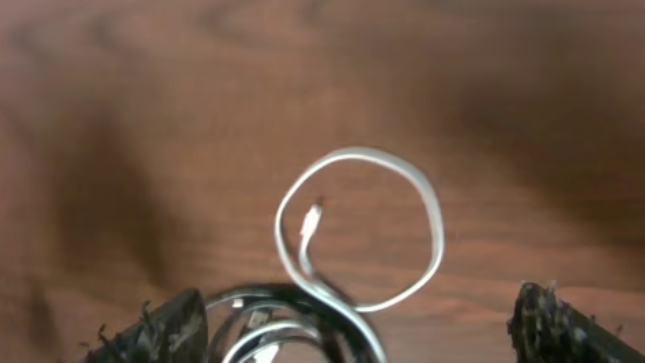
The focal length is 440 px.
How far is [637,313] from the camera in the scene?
0.845ft

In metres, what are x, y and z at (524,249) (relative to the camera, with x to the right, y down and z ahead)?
(0.133, 0.045, 0.282)

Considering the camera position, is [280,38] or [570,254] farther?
[280,38]

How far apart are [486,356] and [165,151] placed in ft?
0.925

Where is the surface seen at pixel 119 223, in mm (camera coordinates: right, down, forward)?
(-159, 33, 358)

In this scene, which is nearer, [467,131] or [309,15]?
[467,131]

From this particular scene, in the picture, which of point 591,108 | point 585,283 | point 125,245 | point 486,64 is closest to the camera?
point 585,283

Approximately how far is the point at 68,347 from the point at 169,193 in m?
0.134

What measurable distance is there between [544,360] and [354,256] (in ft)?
0.763

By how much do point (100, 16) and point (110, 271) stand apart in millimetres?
237

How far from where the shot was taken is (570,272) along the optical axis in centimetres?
27.2

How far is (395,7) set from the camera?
1.150 ft

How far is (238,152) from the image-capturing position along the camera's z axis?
13.77 inches

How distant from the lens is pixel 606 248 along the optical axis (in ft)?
0.888

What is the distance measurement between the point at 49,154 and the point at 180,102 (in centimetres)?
12.4

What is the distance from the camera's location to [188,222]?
34.4cm

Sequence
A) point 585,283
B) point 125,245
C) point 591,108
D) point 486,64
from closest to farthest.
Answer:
point 585,283, point 591,108, point 486,64, point 125,245

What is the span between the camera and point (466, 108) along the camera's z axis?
0.316 m

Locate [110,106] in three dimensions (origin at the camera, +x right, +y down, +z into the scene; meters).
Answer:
(-0.181, -0.065, 0.390)

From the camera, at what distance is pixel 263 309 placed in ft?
1.024

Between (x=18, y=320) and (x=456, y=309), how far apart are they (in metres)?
0.331

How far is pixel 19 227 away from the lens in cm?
37.9
